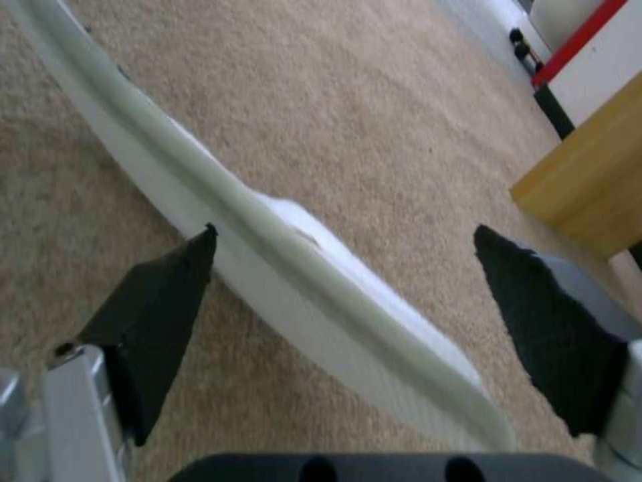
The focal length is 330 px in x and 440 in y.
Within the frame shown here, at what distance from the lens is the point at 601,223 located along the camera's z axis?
2.220ft

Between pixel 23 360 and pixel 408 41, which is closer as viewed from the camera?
pixel 23 360

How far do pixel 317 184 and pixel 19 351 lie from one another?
8.42 inches

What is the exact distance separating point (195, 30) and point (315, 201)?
0.529ft

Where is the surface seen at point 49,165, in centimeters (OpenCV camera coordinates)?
(-14.7, -3.1, 17.5)

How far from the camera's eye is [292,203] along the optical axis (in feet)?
0.86

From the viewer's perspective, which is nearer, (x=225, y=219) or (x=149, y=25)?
(x=225, y=219)

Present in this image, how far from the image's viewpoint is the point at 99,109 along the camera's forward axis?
16.6cm

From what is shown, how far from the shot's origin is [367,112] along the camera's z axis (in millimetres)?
414

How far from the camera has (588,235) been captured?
69.8 cm

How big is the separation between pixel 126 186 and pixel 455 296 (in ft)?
1.00

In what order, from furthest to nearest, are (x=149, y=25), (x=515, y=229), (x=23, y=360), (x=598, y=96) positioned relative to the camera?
1. (x=598, y=96)
2. (x=515, y=229)
3. (x=149, y=25)
4. (x=23, y=360)

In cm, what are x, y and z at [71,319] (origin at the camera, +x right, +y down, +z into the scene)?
(-11.7, 2.7, 15.1)

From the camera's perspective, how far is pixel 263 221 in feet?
0.49

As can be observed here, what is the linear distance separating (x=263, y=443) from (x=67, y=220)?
0.444 ft

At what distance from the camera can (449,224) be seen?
1.325 feet

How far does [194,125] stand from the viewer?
0.25 metres

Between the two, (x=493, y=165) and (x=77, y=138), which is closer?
(x=77, y=138)

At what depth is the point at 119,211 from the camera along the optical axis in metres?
0.18

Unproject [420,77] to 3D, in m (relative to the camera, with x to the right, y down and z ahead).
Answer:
(0.181, -0.224, 0.592)

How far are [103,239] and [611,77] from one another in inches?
49.54

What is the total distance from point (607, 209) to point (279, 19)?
0.69m

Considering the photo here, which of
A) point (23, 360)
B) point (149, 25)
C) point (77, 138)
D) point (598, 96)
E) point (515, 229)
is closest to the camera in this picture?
point (23, 360)
